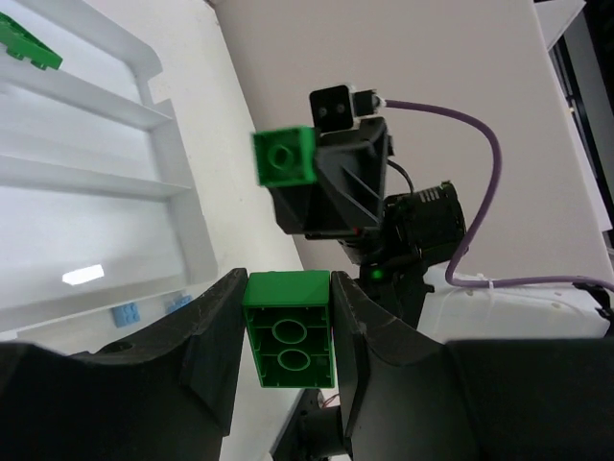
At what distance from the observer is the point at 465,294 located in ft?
1.24

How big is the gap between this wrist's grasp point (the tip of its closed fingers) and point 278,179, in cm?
9.3

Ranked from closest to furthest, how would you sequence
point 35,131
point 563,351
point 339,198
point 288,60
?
1. point 563,351
2. point 339,198
3. point 35,131
4. point 288,60

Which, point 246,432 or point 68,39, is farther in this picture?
point 246,432

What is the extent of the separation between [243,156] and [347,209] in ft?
1.41

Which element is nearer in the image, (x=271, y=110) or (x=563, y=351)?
(x=563, y=351)

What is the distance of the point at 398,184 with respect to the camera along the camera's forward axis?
28.92 inches

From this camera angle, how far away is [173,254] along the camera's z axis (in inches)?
15.25

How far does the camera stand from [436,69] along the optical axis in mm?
688

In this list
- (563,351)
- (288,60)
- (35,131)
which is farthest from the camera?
(288,60)

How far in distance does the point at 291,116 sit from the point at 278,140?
1.917 feet

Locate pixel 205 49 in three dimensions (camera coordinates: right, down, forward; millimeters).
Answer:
(-176, -317, 635)

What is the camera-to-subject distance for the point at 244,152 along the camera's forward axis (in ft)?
2.15

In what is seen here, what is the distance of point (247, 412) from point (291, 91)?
600mm

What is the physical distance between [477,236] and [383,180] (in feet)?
1.63

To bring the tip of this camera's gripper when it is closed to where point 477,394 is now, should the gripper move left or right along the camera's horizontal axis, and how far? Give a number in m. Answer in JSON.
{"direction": "right", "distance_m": 0.021}

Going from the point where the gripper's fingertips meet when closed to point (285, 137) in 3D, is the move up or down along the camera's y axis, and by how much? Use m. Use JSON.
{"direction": "up", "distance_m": 0.073}

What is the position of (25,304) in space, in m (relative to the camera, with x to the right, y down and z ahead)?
(-0.179, 0.044, 0.234)

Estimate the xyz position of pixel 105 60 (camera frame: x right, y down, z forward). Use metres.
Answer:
(-0.207, -0.177, 0.377)

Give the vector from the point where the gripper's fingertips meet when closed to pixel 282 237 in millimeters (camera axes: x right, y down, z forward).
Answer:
(-44, -13, 558)

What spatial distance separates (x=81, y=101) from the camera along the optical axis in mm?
321

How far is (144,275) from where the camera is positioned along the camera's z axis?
33.9 cm

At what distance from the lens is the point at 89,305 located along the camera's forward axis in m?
0.28

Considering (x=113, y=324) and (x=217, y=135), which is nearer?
(x=113, y=324)

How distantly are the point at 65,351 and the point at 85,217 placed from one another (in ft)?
0.34

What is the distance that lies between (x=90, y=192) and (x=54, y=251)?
2.53 inches

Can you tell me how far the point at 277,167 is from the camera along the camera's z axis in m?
0.22
